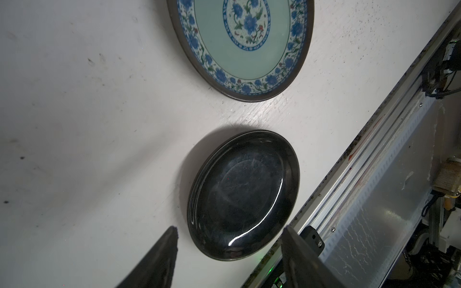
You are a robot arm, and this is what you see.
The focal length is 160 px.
What's the left-right separation from the fingertips to the black plate at pixel 244,192? Reply in plain English.
My estimate is 2.0 cm to the right.

Distance the end effector must still advance to draw even with the black plate at pixel 244,192? Reply in plain English.
Approx. 8.7 cm.

